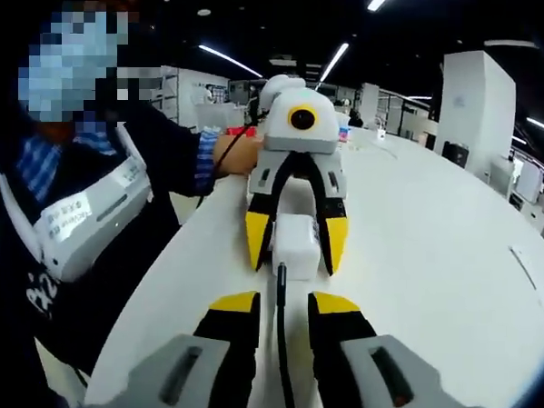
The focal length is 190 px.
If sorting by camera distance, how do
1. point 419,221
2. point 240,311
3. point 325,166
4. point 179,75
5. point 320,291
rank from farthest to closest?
point 179,75, point 419,221, point 325,166, point 320,291, point 240,311

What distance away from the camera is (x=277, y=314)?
0.387 feet

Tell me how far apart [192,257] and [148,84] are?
538.9cm

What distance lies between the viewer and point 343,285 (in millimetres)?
146

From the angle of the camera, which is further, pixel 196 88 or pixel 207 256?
pixel 196 88

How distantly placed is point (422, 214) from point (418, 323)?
0.219 metres

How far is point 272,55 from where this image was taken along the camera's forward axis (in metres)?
4.614

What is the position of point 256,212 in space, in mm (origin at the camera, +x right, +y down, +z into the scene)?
(-14, 7, 171)

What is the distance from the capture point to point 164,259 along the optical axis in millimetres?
166

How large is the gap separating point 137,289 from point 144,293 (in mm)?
10

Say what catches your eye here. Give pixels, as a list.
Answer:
- black Type-C cable (281, 343)

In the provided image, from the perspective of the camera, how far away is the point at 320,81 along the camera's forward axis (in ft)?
18.279

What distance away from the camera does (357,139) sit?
884mm

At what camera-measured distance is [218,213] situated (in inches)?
9.50

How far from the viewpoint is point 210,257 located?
0.174 metres

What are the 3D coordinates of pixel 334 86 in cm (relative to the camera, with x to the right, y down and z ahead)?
(213.4, -417.5, 560.5)

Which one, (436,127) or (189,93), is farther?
(189,93)

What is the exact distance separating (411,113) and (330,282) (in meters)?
7.320
